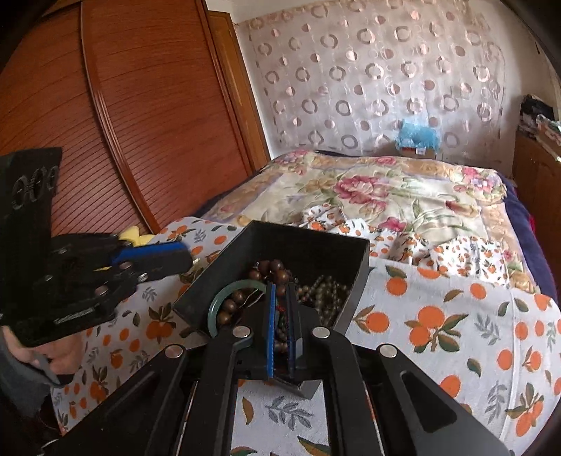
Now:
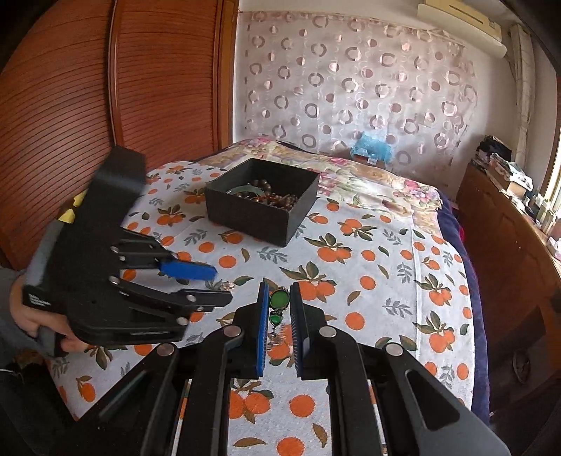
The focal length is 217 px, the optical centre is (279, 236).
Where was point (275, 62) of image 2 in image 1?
[289, 66]
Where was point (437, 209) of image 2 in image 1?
[503, 198]
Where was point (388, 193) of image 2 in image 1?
[448, 189]
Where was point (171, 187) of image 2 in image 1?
hidden
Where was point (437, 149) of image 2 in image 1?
[483, 122]
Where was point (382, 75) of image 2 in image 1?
[403, 52]
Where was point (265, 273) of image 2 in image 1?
[275, 446]
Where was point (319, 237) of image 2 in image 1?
hidden
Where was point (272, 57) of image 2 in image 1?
[285, 61]
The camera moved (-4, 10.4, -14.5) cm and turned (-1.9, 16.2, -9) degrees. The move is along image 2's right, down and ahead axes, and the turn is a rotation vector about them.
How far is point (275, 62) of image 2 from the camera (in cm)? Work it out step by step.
Same point in image 1: (289, 66)
Lens distortion: too large to triangulate
Estimated depth ≈ 161.1 cm
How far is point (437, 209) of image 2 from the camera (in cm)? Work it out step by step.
Same point in image 1: (503, 198)
Lens distortion: too large to triangulate
Estimated depth ≈ 98.3 cm
